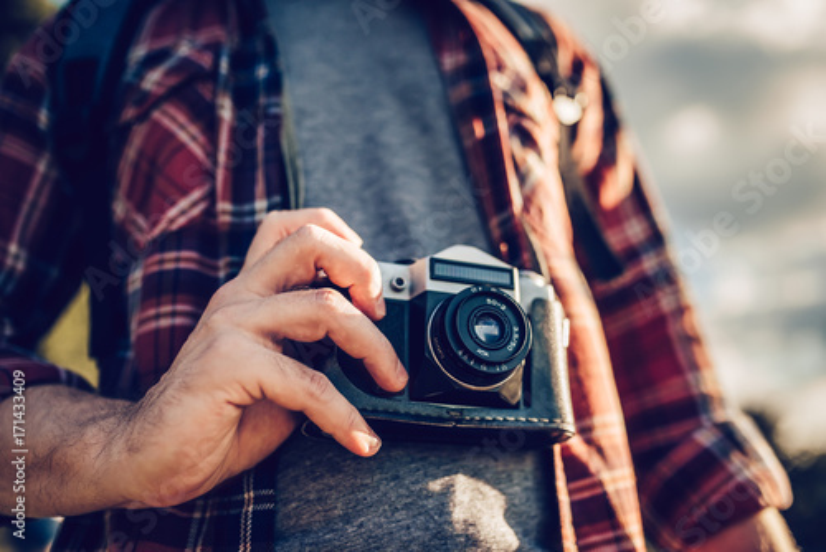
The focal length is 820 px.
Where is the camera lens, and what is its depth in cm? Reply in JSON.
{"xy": [479, 336], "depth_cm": 42.3}
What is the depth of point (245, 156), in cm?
48.9
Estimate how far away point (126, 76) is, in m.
0.510
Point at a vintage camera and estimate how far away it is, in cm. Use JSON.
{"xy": [468, 352], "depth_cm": 41.7}
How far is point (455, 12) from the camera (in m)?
0.570
